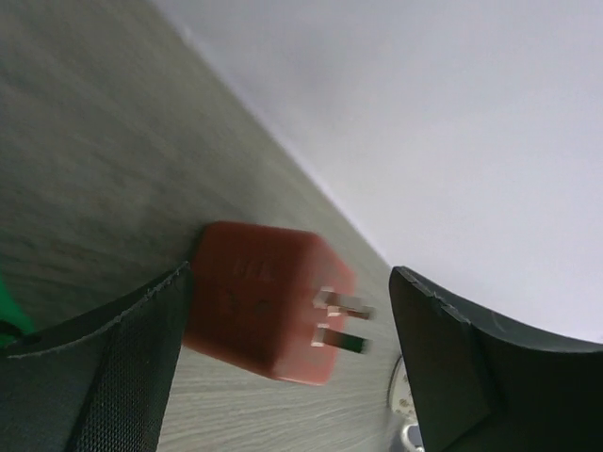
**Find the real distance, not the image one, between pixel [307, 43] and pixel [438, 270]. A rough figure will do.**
12 inches.

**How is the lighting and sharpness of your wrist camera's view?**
Dim and rather blurry

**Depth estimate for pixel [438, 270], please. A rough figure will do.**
15 inches.

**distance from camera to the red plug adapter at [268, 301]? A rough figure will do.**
5 inches.

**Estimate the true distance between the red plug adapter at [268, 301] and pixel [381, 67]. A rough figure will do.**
4 inches.

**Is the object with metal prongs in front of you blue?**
No, it's red.

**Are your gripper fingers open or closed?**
They are open, with a wide gap between them.

